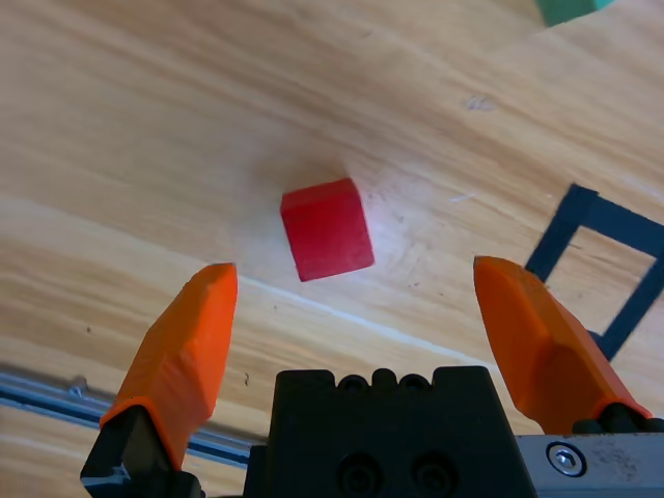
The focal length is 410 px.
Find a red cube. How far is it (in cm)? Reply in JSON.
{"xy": [322, 215], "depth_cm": 19.7}
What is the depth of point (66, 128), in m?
0.216
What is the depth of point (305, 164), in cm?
23.1
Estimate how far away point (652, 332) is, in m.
0.285
